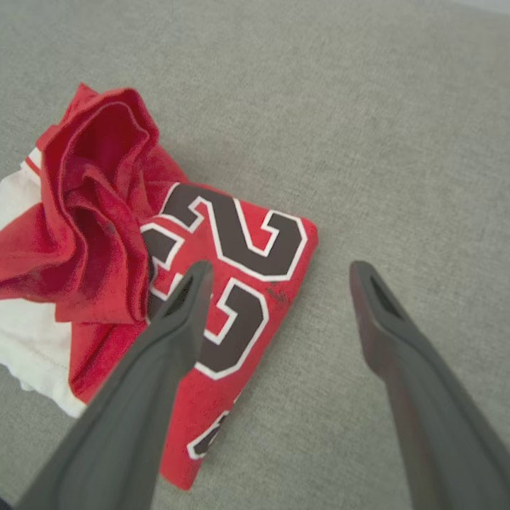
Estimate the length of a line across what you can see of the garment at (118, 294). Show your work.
Actual size ≈ 13.5 cm
Opposite edges: (54, 397), (189, 183)
Size in pixels = √((189 − 54)² + (397 − 183)²) = 253 px
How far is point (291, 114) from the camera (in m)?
0.251
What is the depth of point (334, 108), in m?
0.251
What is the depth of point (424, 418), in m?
0.064
